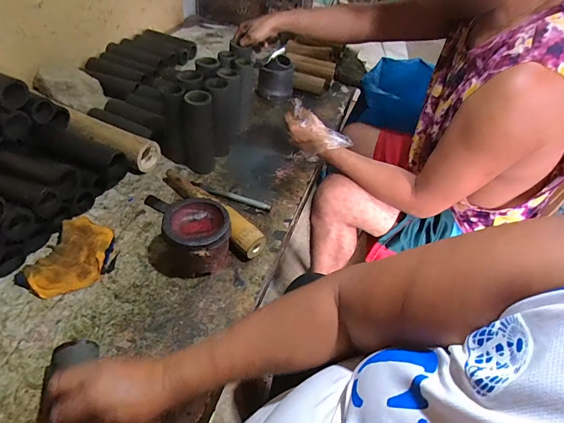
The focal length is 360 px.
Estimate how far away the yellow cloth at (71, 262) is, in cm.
63.1
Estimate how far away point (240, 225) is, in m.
0.70
